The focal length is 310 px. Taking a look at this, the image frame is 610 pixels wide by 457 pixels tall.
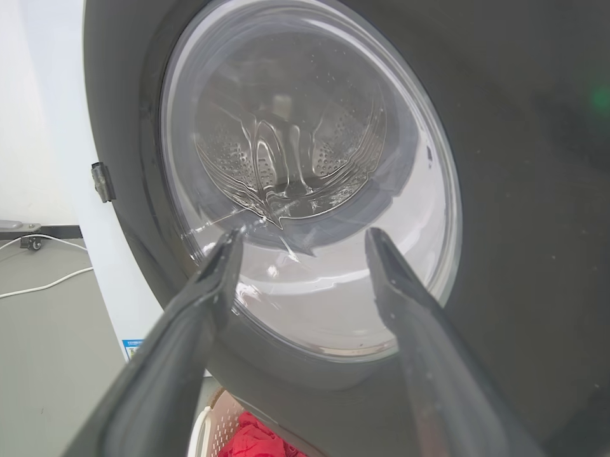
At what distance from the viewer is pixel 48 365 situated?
0.659 meters

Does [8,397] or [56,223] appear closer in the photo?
[8,397]

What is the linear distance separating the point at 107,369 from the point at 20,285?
46.5cm

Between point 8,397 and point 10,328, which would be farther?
point 10,328

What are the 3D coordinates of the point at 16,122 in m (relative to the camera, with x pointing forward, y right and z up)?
(0.863, -0.822, 0.302)

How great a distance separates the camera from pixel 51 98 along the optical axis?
1.144 ft

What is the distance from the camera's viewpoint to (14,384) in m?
0.618

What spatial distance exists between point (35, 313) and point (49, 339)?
0.122 metres

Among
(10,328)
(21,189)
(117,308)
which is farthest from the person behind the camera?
(21,189)

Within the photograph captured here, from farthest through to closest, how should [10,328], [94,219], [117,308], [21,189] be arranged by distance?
[21,189] > [10,328] > [117,308] > [94,219]

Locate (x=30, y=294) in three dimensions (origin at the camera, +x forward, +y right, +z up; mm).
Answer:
(844, -748, -180)

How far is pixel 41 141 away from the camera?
899mm

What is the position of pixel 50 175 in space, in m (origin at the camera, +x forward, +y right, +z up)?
(0.959, -0.792, 0.165)

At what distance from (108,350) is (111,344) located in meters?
0.017

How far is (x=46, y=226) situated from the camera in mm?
1042

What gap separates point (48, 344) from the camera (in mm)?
707

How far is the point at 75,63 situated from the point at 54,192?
0.858 metres

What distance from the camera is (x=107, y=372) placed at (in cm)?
65.3

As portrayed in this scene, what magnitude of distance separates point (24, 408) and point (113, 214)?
1.566ft

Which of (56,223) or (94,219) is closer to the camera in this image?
(94,219)

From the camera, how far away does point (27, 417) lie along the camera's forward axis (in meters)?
0.563

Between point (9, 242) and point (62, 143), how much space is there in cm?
95.8

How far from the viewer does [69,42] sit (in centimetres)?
32.3
